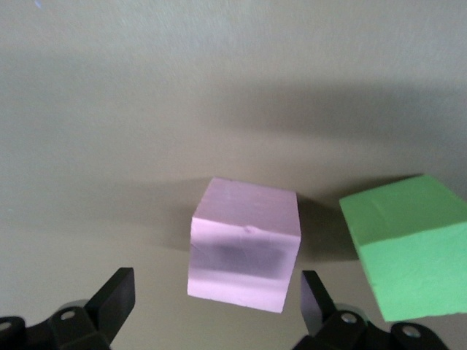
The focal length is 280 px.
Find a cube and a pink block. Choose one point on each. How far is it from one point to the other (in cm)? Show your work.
Cube: at (407, 224), depth ~ 15.5 cm
Pink block: at (245, 224), depth ~ 16.1 cm
Offset across the image ~ 8.9 cm
Depth offset = 16.1 - 15.5 = 0.6 cm
Total distance = sqrt(offset across the image**2 + depth offset**2) = sqrt(8.9**2 + 0.6**2) = 8.9 cm
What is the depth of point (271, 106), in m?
0.186
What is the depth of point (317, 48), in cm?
17.0
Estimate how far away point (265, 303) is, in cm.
17.6
